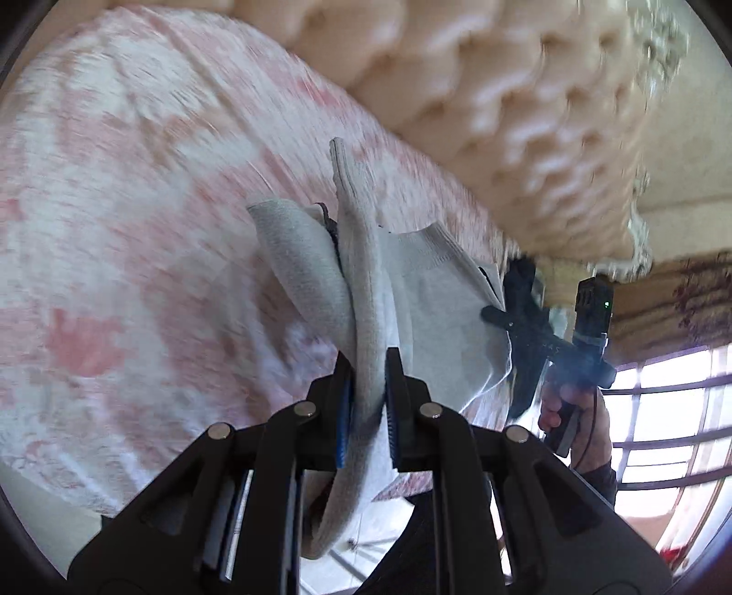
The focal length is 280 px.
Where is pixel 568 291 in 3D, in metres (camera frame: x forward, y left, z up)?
(0.894, -0.767, -0.008)

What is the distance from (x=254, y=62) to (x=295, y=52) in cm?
12.5

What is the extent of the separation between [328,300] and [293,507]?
76 mm

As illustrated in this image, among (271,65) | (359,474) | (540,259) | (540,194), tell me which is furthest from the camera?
(540,259)

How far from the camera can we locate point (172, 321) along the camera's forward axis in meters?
0.165

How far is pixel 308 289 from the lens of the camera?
108 mm

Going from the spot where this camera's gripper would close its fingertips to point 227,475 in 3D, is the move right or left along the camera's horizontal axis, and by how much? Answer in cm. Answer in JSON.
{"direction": "left", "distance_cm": 3.6}

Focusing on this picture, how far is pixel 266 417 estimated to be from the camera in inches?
8.01

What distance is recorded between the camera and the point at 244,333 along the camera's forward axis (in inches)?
7.92

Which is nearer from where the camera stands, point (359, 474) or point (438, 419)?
point (438, 419)

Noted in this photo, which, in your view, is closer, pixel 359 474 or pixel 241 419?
pixel 359 474

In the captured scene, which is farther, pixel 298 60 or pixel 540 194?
pixel 540 194

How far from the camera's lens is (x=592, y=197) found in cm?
60.9

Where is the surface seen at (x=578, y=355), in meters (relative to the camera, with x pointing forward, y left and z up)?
(0.227, -0.213, -0.067)

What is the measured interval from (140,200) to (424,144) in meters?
0.527

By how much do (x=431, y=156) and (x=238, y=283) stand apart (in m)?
0.511

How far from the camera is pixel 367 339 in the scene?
0.109 metres

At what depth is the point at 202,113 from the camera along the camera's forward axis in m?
0.200

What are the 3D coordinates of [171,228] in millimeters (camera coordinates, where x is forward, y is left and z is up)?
(172, 149, 46)

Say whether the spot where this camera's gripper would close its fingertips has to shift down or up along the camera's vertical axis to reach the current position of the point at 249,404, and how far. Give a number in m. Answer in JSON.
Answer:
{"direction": "down", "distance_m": 0.056}

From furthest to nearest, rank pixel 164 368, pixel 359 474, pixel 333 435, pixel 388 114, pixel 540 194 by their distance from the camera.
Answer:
pixel 540 194 > pixel 388 114 > pixel 164 368 > pixel 359 474 > pixel 333 435

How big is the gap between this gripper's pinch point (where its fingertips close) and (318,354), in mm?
131

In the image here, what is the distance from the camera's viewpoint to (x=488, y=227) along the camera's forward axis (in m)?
0.694

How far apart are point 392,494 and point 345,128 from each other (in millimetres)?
510

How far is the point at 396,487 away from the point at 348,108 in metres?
0.552

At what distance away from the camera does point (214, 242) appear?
195 mm

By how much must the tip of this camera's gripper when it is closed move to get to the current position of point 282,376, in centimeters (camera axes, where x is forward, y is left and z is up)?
(8.8, 7.1, -3.7)
